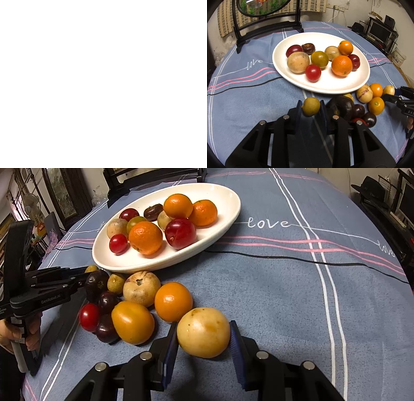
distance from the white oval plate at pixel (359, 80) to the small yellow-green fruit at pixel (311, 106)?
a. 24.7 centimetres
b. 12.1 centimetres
b

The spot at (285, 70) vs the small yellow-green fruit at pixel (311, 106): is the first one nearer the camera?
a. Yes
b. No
b

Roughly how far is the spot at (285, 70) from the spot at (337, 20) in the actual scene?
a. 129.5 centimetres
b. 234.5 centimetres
a

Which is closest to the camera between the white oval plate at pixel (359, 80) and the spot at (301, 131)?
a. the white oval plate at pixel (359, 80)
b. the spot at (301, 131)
b

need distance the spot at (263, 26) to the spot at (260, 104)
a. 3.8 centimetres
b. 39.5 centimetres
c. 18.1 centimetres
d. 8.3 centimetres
b

